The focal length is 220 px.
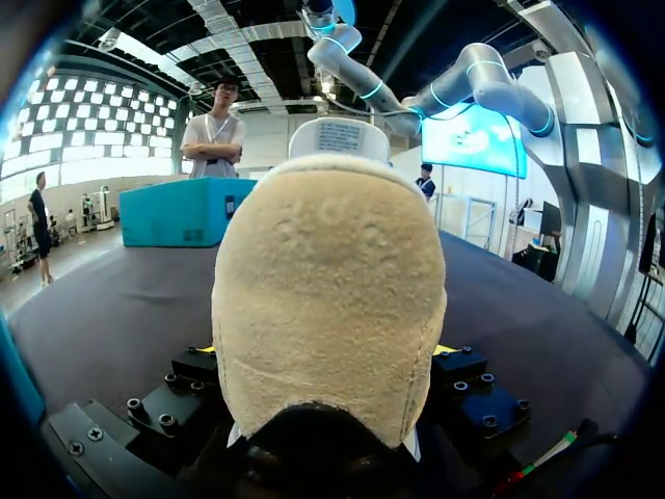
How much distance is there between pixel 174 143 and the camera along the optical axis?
15.319 feet

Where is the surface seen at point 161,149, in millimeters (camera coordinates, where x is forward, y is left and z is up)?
(4481, 4980, 3104)

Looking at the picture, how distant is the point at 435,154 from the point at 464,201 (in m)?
1.676

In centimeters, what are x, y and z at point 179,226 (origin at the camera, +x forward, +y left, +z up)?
(37.3, 31.2, 5.9)

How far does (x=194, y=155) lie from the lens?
1.057 meters

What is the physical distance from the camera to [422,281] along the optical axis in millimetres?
49

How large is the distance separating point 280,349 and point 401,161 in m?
5.905

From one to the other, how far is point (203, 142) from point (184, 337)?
140.3 cm

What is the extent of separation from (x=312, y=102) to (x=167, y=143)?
457.0 centimetres

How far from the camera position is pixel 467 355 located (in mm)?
70

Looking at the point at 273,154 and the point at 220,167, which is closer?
the point at 220,167

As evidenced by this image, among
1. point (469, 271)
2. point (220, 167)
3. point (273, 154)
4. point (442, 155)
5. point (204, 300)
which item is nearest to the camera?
point (204, 300)

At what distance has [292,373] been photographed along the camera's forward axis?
0.145 feet

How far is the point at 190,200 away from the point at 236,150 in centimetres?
104.9

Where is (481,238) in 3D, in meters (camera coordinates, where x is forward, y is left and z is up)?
(2.869, -2.376, 0.251)

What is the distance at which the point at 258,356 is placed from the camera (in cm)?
4.6

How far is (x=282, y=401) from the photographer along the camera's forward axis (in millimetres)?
43

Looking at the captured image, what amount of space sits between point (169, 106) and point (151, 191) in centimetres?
733.9

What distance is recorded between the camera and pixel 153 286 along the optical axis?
217 mm

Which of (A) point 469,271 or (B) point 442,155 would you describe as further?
(B) point 442,155

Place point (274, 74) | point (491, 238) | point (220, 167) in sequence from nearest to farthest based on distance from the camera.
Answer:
1. point (220, 167)
2. point (491, 238)
3. point (274, 74)

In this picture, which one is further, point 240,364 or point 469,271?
point 469,271

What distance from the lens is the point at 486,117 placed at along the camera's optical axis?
4.222ft
